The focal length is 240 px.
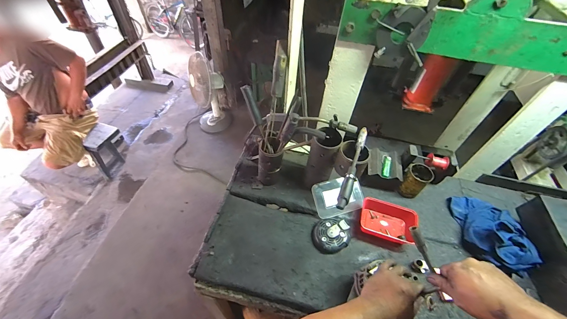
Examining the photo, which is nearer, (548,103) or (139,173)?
(548,103)

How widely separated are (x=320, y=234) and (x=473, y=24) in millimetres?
739

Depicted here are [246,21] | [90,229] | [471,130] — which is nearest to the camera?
[471,130]

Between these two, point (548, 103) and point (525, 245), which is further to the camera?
point (548, 103)

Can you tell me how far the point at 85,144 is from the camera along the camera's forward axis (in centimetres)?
181.6

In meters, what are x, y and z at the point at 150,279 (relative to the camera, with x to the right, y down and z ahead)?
(-0.782, 0.703, 1.433)

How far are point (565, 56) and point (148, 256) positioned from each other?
2.009 metres

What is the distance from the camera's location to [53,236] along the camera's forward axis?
2026 mm

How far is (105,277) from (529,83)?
2.241m

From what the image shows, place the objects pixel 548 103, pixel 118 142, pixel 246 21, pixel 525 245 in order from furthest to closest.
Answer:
pixel 118 142 > pixel 246 21 > pixel 548 103 > pixel 525 245

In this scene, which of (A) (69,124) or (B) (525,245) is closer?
(B) (525,245)

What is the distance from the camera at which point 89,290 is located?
4.435 feet

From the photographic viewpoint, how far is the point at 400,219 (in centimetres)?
84.1

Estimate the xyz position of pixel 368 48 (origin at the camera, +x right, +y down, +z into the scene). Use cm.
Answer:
(27.8, -36.3, 80.0)

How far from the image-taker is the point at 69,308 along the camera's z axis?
1.316 m

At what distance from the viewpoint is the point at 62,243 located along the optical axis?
179.9 cm

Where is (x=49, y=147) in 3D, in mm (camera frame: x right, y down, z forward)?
(-1609, -82, 1673)

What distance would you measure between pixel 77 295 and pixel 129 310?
0.983ft

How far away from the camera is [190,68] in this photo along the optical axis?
201.5cm

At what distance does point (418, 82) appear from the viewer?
98.0 cm

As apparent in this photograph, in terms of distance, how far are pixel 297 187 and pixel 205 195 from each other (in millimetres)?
1217

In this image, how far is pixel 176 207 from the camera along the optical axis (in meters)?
1.775

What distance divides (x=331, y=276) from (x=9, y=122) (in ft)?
7.923
